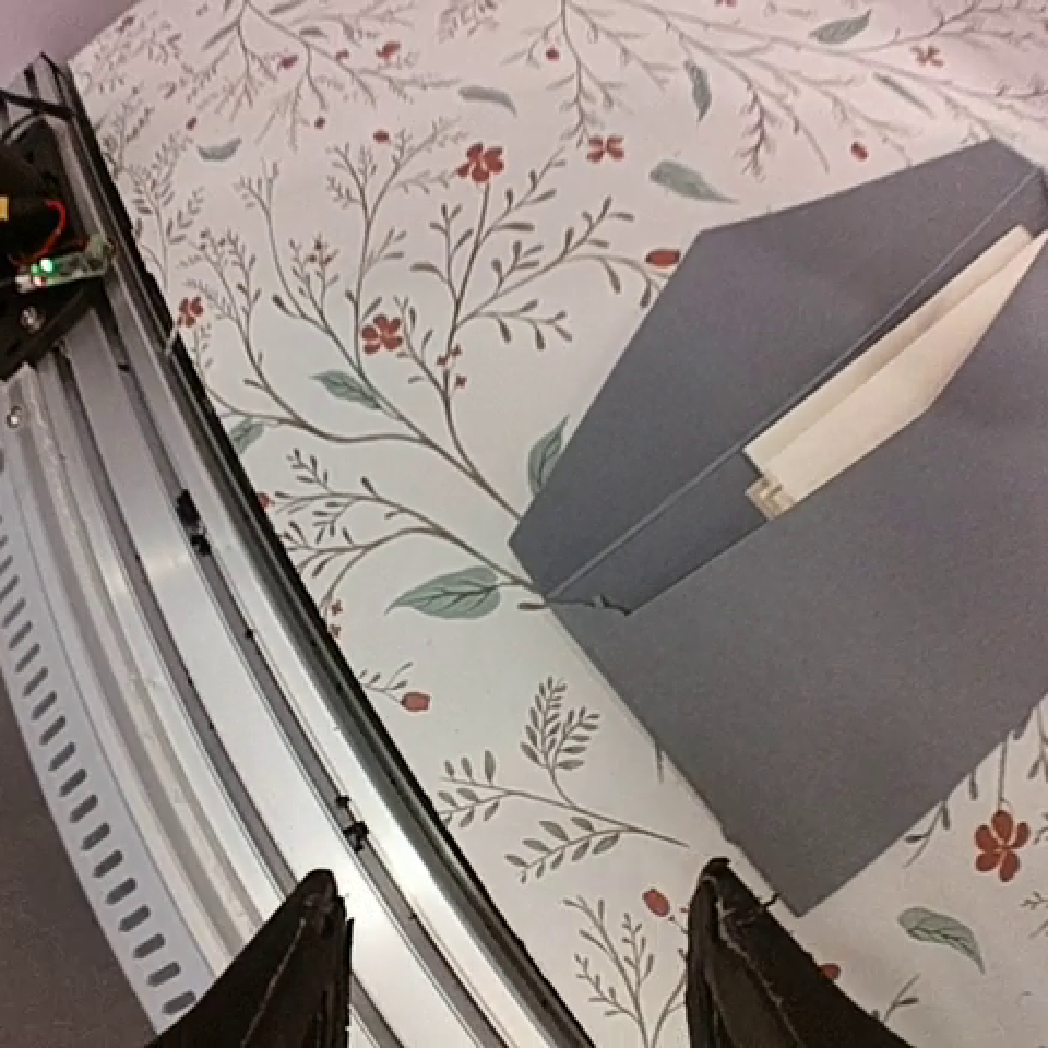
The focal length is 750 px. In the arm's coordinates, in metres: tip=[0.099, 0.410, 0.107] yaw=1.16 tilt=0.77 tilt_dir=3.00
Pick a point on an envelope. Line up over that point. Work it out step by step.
Envelope: pixel (830, 656)
Going straight down, the gripper lands at: (609, 821)
Offset right in the picture ≈ 0.061 m
Offset up in the picture ≈ 0.040 m
Picture right, in the arm's axes = (cos(yaw), sin(yaw)) = (cos(1.16), sin(1.16)) = (0.399, 0.917)
Picture up, in the arm's axes = (-sin(yaw), cos(yaw)) = (-0.917, 0.399)
Move = offset right · picture right + offset up · picture up = 0.061 · (0.399, 0.917) + 0.040 · (-0.917, 0.399) = (-0.012, 0.072) m
Goal = tip + move = (0.099, 0.410) + (-0.012, 0.072) = (0.087, 0.482) m
Distance to move = √((-0.012)² + 0.072²) = 0.073 m
Lined up to begin with (within 0.02 m)? 0.073 ≥ 0.02, so no
